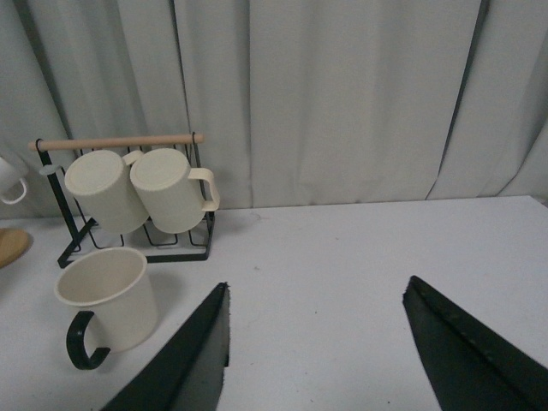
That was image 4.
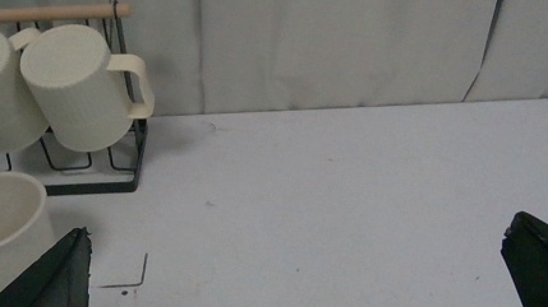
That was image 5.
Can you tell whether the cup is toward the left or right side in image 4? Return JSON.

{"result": "left"}

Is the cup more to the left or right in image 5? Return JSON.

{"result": "left"}

